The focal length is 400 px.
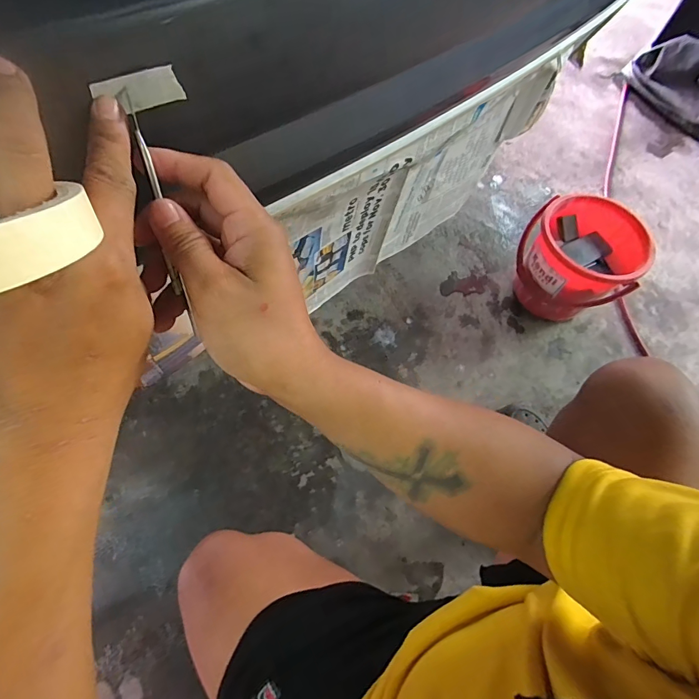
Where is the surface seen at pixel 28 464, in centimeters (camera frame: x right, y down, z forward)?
(-14.3, 5.1, 17.7)

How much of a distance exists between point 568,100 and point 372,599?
74.83 inches

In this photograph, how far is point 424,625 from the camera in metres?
0.41

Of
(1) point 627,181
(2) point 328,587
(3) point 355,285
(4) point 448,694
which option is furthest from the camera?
(1) point 627,181

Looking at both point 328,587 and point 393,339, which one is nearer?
point 328,587

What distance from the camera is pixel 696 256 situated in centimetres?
119.5

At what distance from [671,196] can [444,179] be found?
1.17 metres

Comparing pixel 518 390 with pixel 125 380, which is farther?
pixel 518 390

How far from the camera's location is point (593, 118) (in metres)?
1.52

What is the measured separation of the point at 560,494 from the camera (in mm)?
278

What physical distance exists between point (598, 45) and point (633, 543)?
2.59m

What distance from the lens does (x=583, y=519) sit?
258 mm

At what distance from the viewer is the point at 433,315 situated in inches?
40.08

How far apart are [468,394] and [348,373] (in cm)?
73.2

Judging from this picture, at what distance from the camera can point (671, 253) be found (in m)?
1.18

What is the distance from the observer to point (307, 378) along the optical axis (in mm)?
231

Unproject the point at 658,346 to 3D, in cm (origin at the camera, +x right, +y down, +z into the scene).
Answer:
(78.8, -0.8, 101.4)

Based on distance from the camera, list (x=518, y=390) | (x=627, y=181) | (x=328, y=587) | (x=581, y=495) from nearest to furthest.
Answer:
(x=581, y=495)
(x=328, y=587)
(x=518, y=390)
(x=627, y=181)

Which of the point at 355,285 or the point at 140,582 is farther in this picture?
the point at 355,285

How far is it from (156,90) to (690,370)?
4.234 feet

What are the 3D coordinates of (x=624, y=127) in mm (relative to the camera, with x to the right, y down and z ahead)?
(1061, -855, 1530)

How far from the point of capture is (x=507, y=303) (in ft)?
3.50

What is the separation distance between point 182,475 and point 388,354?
523 millimetres
